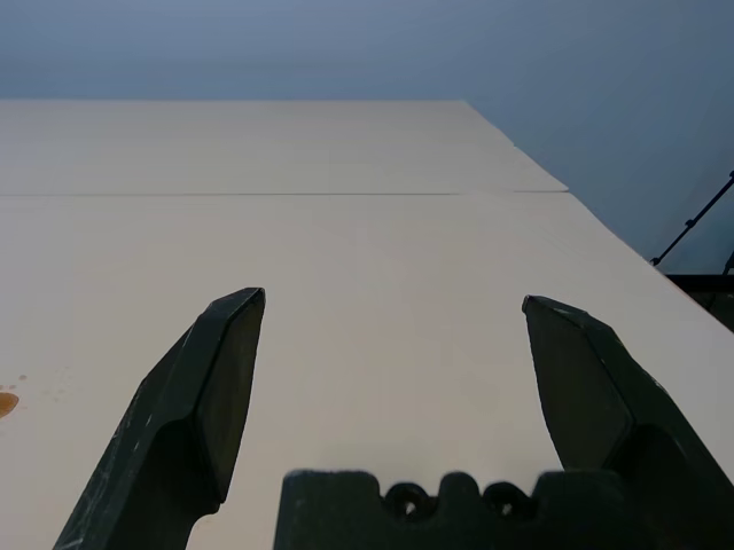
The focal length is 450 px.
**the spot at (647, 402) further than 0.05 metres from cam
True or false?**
true

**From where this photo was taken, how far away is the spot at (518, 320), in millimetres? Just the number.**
290

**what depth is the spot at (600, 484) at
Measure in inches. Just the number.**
2.4

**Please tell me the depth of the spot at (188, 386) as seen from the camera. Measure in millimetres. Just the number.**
74

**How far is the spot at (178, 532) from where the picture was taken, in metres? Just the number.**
0.071

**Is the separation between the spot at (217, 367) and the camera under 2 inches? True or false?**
false

